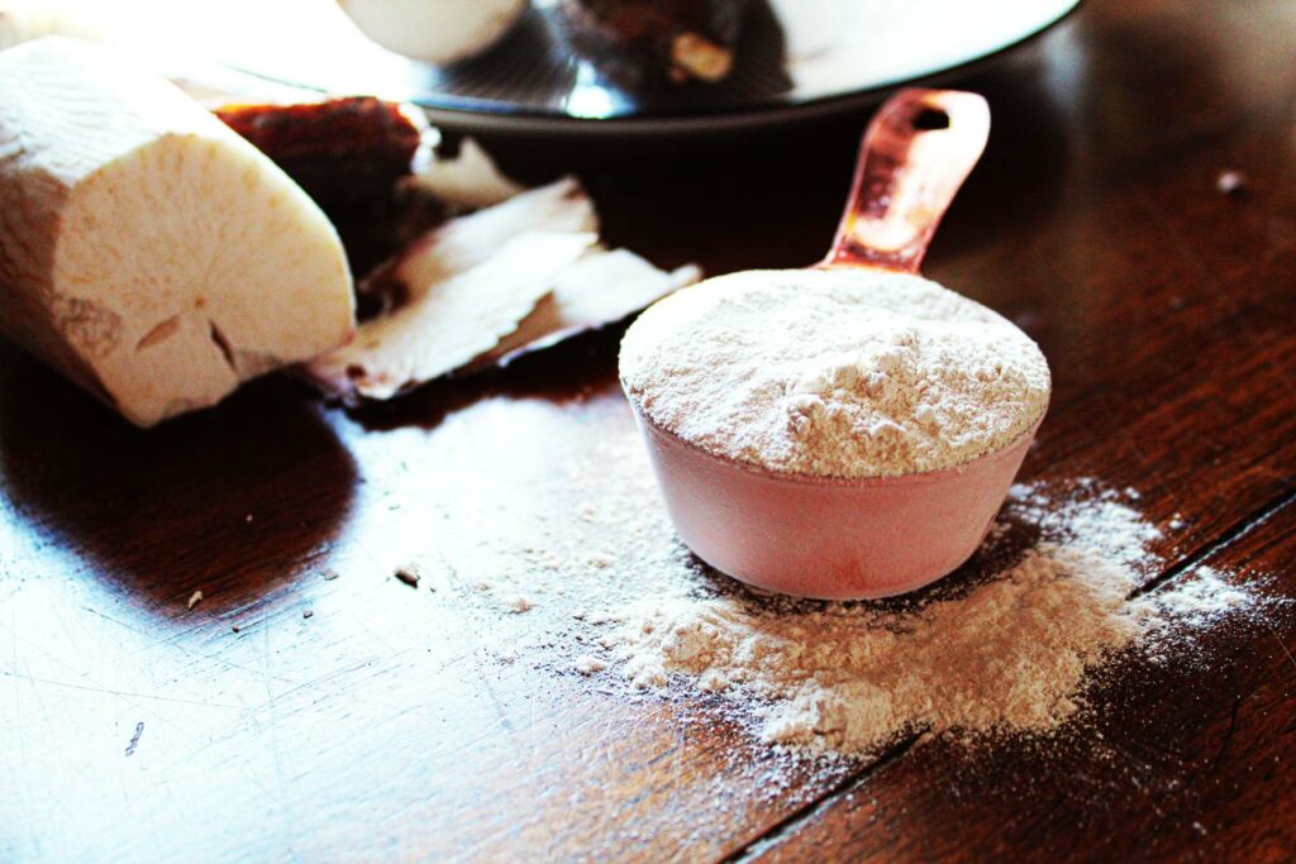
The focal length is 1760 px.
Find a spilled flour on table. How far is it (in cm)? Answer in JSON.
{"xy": [871, 648], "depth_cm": 31.6}
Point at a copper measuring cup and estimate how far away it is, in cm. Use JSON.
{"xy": [857, 509], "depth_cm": 30.8}
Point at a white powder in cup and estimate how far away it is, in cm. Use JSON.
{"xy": [834, 373], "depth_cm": 31.3}
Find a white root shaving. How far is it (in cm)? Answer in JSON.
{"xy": [449, 320], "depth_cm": 40.2}
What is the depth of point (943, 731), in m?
0.30
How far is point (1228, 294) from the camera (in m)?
0.41
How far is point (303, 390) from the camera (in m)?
0.39
